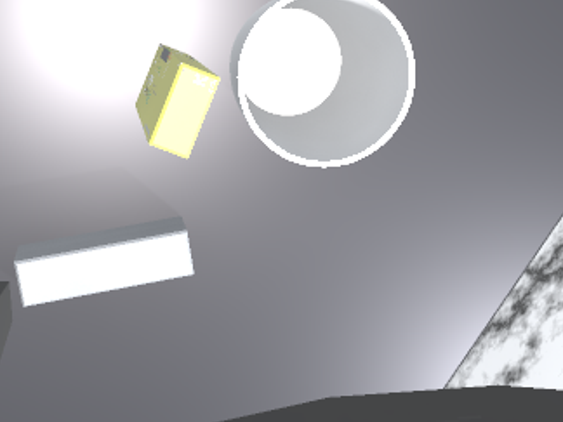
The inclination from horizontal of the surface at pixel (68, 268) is 0 degrees.
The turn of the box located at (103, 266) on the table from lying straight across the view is 8 degrees.
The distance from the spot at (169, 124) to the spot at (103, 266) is 8.3 cm.
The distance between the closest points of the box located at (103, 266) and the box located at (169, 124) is 3.5 cm.
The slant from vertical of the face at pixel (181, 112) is 90 degrees.
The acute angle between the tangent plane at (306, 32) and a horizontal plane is 0 degrees.
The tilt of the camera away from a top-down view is 18 degrees.
